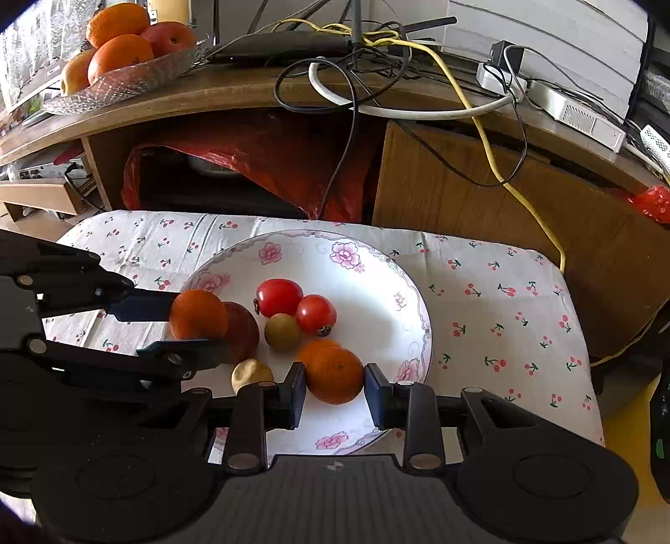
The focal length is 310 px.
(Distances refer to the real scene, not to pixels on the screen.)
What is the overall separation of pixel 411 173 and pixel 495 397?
0.775 feet

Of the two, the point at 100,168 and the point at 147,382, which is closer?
the point at 147,382

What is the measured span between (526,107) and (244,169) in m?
0.337

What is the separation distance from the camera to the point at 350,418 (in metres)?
0.179

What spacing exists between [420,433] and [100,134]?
49.4 cm

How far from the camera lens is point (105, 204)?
369mm

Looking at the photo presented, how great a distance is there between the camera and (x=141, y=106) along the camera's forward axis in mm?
230

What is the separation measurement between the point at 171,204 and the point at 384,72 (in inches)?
12.70

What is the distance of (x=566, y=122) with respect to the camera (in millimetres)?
248

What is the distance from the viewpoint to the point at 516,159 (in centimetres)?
22.0

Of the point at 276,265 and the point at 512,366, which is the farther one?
the point at 276,265

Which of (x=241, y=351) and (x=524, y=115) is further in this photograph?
(x=524, y=115)

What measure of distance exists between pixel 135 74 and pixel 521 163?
0.376 m

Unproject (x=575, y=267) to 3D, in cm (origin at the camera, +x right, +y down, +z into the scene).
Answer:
(26.5, -3.1, 26.9)

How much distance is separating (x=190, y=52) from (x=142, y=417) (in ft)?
1.216

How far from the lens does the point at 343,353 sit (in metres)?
0.141

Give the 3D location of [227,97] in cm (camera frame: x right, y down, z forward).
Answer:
(-9.9, -18.1, 22.9)

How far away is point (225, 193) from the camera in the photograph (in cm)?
38.7

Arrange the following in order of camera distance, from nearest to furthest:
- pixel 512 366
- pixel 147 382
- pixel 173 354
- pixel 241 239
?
pixel 147 382
pixel 173 354
pixel 512 366
pixel 241 239

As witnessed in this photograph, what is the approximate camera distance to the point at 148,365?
103 millimetres

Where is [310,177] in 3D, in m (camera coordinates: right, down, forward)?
(-0.033, -0.152, 0.380)

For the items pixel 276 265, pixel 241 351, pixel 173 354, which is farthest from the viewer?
pixel 276 265

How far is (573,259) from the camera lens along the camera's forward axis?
0.264 m
